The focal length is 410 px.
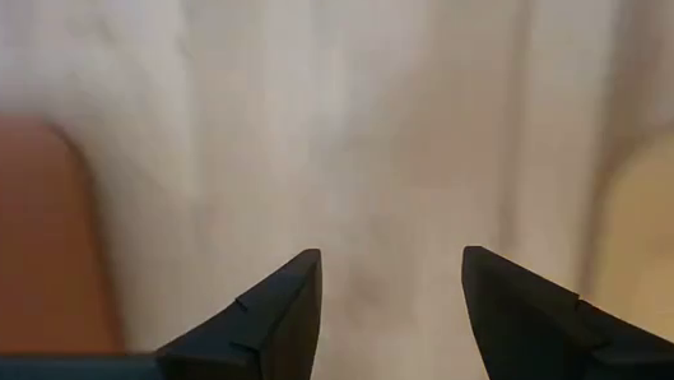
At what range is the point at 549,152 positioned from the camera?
0.23 meters

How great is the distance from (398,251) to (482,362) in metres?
0.10

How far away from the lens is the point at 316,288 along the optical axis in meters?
0.10

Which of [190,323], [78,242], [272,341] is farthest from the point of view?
[190,323]

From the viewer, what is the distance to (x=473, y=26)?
220 mm

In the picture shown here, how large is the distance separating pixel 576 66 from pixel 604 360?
0.21 metres

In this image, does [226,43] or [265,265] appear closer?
[226,43]

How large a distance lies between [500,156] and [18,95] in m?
0.30

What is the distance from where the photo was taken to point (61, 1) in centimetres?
25.4

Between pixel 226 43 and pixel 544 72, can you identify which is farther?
pixel 226 43

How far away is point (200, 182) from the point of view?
0.877 ft

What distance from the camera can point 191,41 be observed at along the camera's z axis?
247 mm

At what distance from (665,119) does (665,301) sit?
0.360ft

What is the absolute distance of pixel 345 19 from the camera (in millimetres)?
230

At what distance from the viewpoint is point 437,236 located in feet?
0.82

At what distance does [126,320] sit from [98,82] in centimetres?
16.7

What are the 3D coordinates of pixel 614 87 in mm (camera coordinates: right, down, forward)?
(149, -55, 216)

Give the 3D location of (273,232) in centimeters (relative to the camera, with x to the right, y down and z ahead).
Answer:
(-4.1, 2.8, 26.7)

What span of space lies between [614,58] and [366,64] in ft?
0.43

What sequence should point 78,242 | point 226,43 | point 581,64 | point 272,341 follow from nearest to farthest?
1. point 272,341
2. point 581,64
3. point 226,43
4. point 78,242

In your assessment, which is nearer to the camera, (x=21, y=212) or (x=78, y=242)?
(x=21, y=212)

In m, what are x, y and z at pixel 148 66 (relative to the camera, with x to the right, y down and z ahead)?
(-0.114, -0.074, 0.255)

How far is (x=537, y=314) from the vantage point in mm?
67
